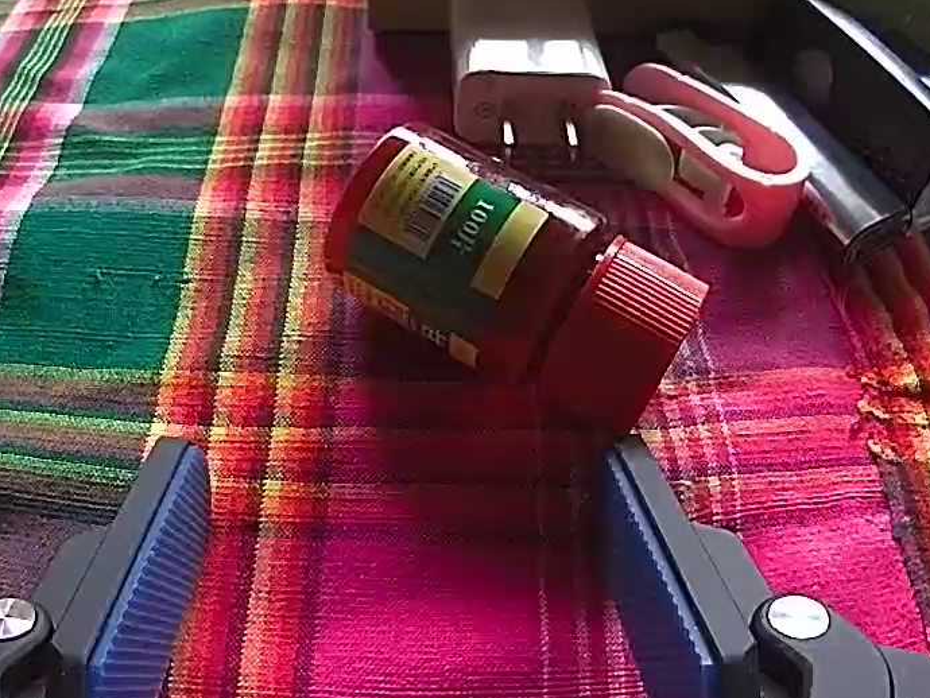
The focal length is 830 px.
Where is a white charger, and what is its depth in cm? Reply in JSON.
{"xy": [529, 66], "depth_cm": 16.8}
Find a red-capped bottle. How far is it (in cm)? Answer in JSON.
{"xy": [483, 260], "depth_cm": 12.1}
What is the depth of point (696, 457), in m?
0.127
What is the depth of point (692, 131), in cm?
15.7
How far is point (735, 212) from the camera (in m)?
0.157
